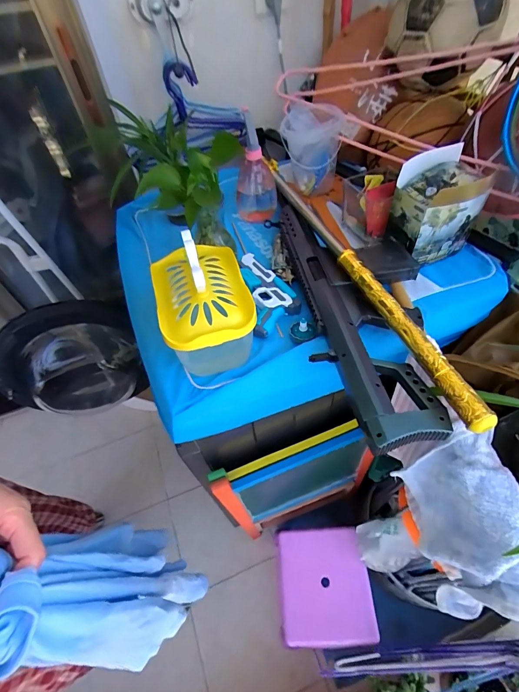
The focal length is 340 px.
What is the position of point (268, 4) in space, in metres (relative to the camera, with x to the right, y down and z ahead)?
(0.019, -0.739, 0.728)

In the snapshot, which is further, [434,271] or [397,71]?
[397,71]

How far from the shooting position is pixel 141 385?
1.260m

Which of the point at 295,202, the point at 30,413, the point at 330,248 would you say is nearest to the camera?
the point at 330,248

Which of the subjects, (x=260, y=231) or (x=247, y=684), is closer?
(x=260, y=231)

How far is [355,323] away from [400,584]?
755 mm

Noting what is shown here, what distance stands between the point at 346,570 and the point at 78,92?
4.448ft

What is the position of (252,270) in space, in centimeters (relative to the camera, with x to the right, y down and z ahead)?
(-1.2, -13.4, 59.8)

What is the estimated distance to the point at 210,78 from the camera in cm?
104.6

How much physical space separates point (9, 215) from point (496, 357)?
1070 mm

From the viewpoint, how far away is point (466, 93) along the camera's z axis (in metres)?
0.668

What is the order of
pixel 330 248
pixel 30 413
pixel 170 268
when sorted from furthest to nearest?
pixel 30 413 > pixel 330 248 > pixel 170 268

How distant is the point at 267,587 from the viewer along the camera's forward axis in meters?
1.021

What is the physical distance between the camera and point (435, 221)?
1.683ft

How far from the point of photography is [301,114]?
667mm

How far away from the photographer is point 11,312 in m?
1.174

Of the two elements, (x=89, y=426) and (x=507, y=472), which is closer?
(x=507, y=472)

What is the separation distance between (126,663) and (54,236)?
1.423m

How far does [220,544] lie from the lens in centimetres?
111.7

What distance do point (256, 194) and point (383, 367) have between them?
449mm

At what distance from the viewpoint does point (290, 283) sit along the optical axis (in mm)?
593

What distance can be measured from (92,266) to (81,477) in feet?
2.781

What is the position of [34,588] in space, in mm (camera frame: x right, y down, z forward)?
(-177, 190, 265)
